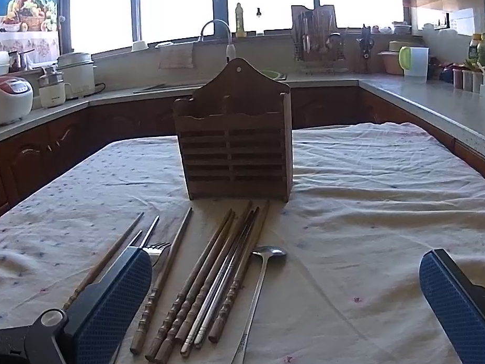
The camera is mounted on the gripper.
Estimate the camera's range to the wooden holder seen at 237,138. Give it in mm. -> around 402 mm
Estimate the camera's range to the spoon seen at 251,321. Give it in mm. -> around 220 mm
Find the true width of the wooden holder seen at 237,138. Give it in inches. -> around 6.0 in
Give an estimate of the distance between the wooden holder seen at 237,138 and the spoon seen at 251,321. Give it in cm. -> around 23.6 cm
